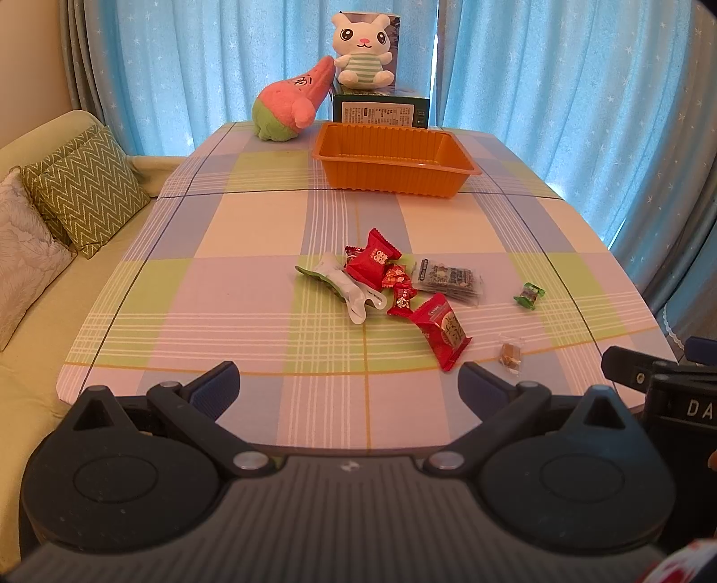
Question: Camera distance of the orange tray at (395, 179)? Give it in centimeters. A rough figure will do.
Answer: 51

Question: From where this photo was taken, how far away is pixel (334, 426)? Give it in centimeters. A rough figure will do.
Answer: 27

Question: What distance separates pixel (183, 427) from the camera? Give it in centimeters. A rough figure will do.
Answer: 7

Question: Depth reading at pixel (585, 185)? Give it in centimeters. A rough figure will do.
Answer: 90

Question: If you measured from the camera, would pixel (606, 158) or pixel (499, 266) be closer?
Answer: pixel (499, 266)

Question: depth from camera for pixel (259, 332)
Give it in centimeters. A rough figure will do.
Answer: 33

